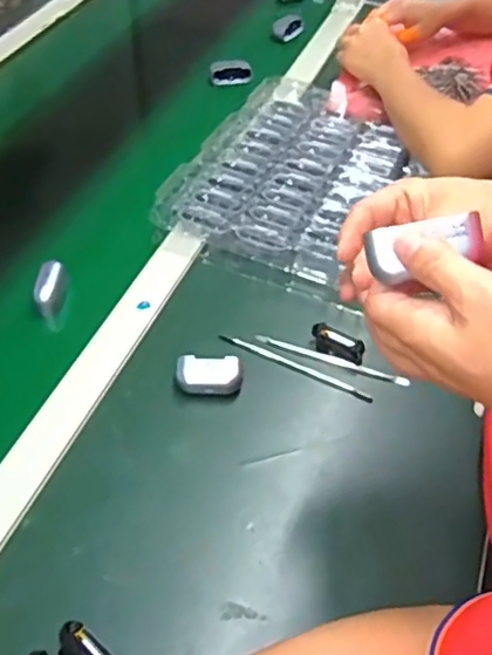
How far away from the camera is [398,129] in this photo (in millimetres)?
848

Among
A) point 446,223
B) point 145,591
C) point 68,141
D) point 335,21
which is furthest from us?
point 68,141

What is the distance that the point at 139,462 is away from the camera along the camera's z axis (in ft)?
1.855

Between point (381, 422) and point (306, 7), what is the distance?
0.990 m

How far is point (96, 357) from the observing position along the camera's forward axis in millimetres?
635

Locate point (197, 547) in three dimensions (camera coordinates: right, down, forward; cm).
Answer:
(-3.8, 17.3, 51.7)

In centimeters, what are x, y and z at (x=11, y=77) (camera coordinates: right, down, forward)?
(-44.1, -46.6, 129.6)

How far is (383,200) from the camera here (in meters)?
0.448

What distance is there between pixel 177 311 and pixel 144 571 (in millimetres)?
274

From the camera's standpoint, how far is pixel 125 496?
54.1 cm

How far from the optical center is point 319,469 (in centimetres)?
57.4

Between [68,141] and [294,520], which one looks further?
[68,141]

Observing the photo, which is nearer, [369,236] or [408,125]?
[369,236]

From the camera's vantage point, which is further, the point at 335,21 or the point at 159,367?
the point at 335,21

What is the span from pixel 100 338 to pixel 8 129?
83.9 cm

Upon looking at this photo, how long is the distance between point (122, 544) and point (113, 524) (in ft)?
0.062

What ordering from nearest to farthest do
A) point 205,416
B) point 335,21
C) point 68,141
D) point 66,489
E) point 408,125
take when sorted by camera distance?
1. point 66,489
2. point 205,416
3. point 408,125
4. point 335,21
5. point 68,141

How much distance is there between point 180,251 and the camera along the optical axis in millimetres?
741

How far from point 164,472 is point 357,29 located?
706 mm

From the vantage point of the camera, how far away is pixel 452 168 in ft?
2.538

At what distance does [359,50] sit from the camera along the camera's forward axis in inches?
37.71

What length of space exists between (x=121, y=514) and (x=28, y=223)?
101.8 centimetres

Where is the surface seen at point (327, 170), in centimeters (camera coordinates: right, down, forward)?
(9.8, -18.8, 82.2)
